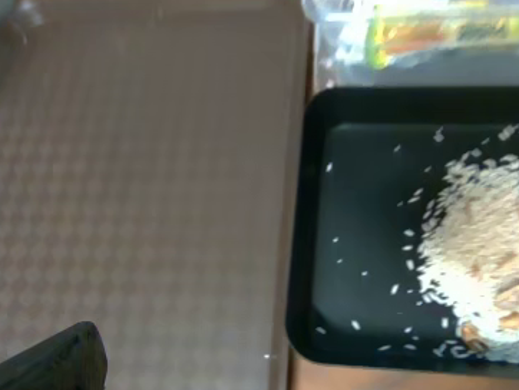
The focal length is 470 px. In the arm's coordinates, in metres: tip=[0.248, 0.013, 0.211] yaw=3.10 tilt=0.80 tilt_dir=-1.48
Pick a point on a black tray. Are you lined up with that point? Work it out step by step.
Black tray: at (372, 128)
Where the gripper would land if lowered vertically: (366, 368)
Offset right in the picture ≈ 0.006 m
Offset up in the picture ≈ 0.173 m
Picture right, in the arm's axes = (cos(yaw), sin(yaw)) = (cos(3.10), sin(3.10)) = (-0.999, 0.042)
Picture up, in the arm's axes = (-sin(yaw), cos(yaw)) = (-0.042, -0.999)
Move = offset right × picture right + offset up × picture up = 0.006 × (-0.999, 0.042) + 0.173 × (-0.042, -0.999) = (-0.013, -0.173) m
New position = tip + move = (0.248, 0.013) + (-0.013, -0.173) = (0.235, -0.160) m
Distance to move = √((-0.013)² + (-0.173)²) = 0.173 m
Lined up (within 0.02 m)? 0.173 ≥ 0.02, so no
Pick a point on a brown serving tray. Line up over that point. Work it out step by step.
Brown serving tray: at (106, 217)
Where the gripper would land if lowered vertically: (366, 368)
Offset right in the picture ≈ -0.200 m
Offset up in the picture ≈ 0.108 m
Picture right, in the arm's axes = (cos(yaw), sin(yaw)) = (cos(3.10), sin(3.10)) = (-0.999, 0.042)
Picture up, in the arm's axes = (-sin(yaw), cos(yaw)) = (-0.042, -0.999)
Move = offset right × picture right + offset up × picture up = -0.200 × (-0.999, 0.042) + 0.108 × (-0.042, -0.999) = (0.195, -0.116) m
New position = tip + move = (0.248, 0.013) + (0.195, -0.116) = (0.443, -0.103) m
Distance to move = √(0.195² + (-0.116)²) = 0.227 m
Already lined up (within 0.02 m)? 0.227 ≥ 0.02, so no
